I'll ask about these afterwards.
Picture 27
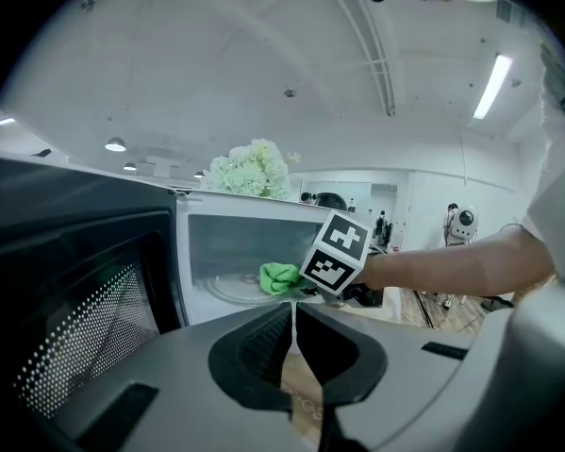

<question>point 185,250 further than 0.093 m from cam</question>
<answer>Yes.</answer>
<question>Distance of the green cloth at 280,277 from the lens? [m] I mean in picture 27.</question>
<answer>0.27 m.</answer>
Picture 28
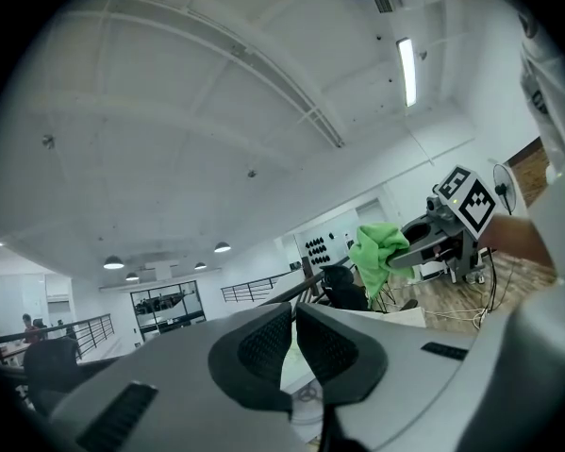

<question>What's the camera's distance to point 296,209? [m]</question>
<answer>3.75 m.</answer>
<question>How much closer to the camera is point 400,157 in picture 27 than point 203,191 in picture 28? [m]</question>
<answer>1.03 m.</answer>
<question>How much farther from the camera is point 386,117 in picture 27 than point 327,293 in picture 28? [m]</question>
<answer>1.18 m.</answer>
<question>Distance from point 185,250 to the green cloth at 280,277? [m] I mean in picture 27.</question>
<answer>0.18 m.</answer>
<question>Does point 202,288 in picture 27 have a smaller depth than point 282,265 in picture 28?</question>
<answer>Yes.</answer>
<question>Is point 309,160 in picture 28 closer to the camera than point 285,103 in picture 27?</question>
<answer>No.</answer>
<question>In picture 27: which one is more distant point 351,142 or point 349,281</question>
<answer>Point 351,142.</answer>
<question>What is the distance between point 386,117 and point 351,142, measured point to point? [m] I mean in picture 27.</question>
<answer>0.98 m.</answer>
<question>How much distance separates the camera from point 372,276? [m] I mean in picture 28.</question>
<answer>0.20 m.</answer>
